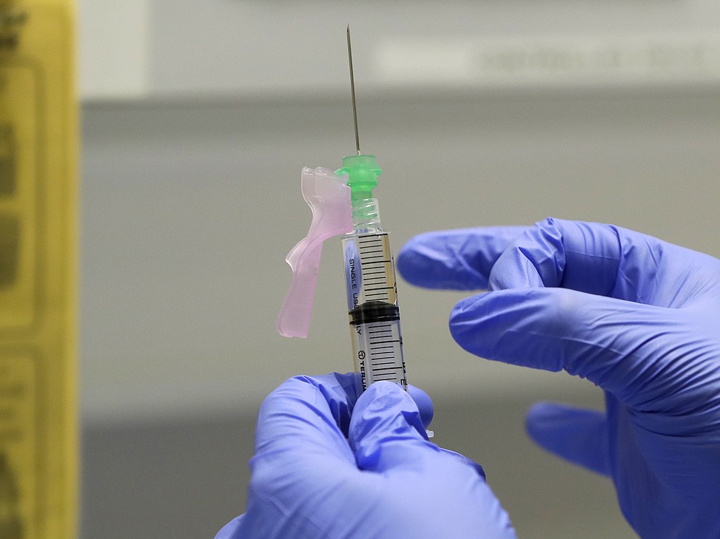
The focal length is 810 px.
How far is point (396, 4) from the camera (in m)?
0.23
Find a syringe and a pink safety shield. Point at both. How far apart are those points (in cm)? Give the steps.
Syringe: at (371, 273), depth ≈ 16.2 cm
Pink safety shield: at (311, 245), depth ≈ 16.0 cm
Gap in the image plane ≈ 1.3 cm
Depth gap = 16.2 - 16.0 = 0.2 cm
Straight-line distance = √(gap in the image plane² + depth gap²) = √(1.3² + 0.2²) = 1.3 cm
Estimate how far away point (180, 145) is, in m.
0.23
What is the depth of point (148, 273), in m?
0.23
